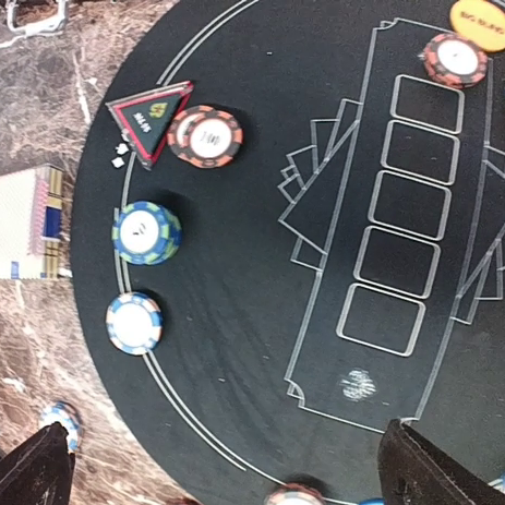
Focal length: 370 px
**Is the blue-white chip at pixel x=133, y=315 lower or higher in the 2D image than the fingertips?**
higher

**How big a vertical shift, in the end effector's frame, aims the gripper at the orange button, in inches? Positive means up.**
6.4

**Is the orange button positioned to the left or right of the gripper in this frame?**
right

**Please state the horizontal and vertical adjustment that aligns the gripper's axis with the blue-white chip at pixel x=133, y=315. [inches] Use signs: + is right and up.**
-2.4, -1.9

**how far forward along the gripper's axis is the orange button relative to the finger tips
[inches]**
7.1

